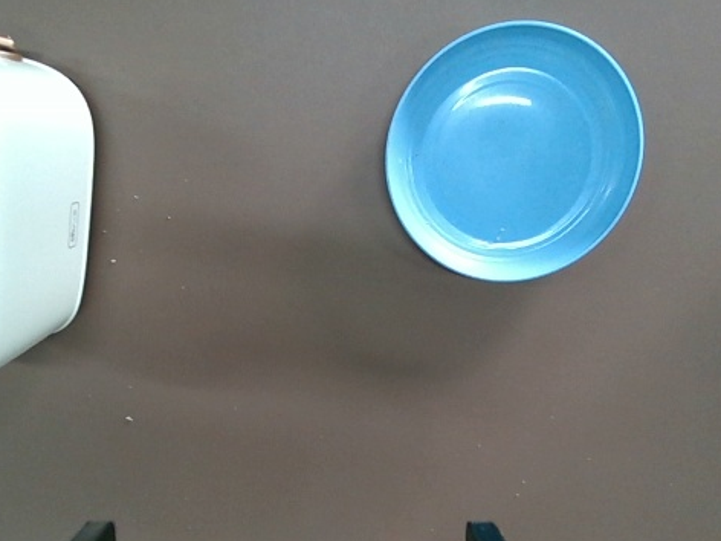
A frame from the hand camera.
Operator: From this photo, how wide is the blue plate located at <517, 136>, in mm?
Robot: 196 mm
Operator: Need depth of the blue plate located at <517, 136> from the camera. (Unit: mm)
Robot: 474 mm
